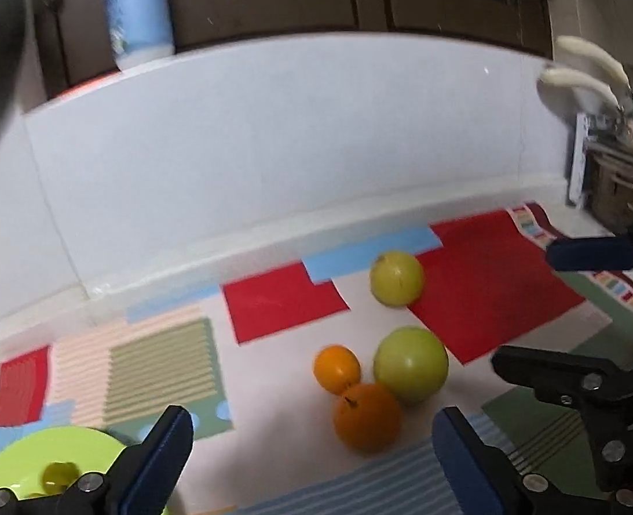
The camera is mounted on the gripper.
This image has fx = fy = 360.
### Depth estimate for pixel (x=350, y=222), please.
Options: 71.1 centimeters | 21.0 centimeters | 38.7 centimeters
38.7 centimeters

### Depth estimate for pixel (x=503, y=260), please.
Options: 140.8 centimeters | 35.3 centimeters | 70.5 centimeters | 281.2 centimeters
35.3 centimeters

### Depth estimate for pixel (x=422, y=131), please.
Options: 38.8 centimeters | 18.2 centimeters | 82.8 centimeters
38.8 centimeters

